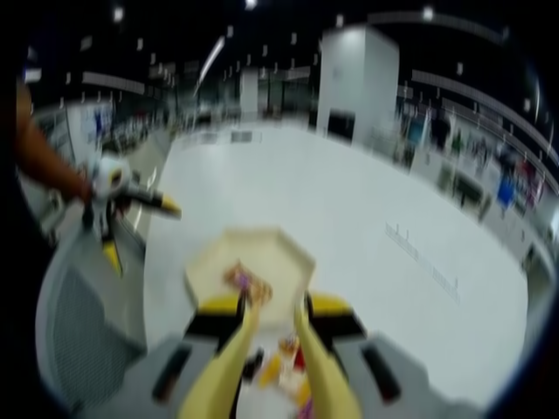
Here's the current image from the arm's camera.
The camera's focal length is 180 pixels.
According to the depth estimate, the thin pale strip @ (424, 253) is 14 in from the camera.
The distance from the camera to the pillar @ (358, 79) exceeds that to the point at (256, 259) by 66 in.
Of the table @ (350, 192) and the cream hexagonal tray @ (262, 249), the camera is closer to the cream hexagonal tray.
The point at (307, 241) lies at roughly 15 in from the camera.
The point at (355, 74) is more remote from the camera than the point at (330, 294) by 68 in.
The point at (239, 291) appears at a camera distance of 11 in.
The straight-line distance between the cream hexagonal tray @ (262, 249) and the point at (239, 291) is 4 in.
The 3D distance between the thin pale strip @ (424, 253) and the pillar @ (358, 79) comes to 111 in.
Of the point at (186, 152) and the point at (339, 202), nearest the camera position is the point at (339, 202).
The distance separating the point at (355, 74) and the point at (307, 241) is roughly 116 in.
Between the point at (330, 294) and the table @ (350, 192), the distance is 16 in.
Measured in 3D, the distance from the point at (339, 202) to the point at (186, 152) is 34 in.
